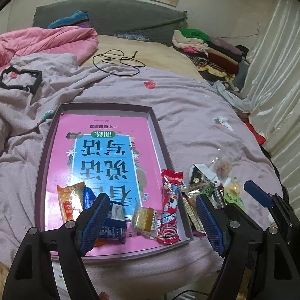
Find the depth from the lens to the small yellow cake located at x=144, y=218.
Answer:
18.3 cm
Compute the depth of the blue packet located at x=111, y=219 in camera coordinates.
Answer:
16.1 cm
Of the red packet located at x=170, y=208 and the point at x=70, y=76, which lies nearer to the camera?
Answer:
The red packet located at x=170, y=208
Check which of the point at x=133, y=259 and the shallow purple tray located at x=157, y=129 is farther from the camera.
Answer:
The shallow purple tray located at x=157, y=129
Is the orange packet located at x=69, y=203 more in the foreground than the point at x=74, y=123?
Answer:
Yes
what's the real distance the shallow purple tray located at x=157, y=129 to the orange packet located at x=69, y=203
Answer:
22.6 cm
